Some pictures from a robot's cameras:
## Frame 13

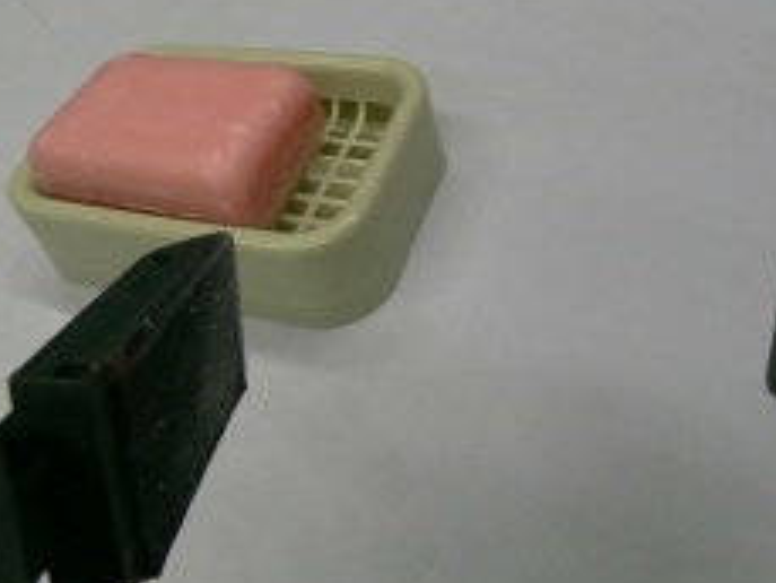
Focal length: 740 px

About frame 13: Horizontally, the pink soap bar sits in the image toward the left.
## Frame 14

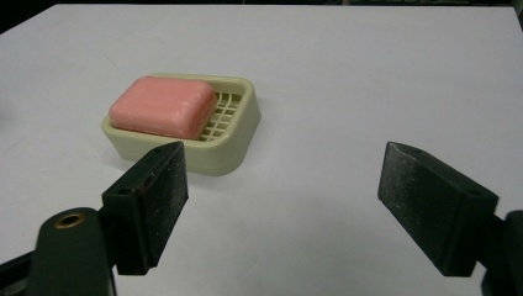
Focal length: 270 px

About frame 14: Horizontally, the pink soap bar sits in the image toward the left.
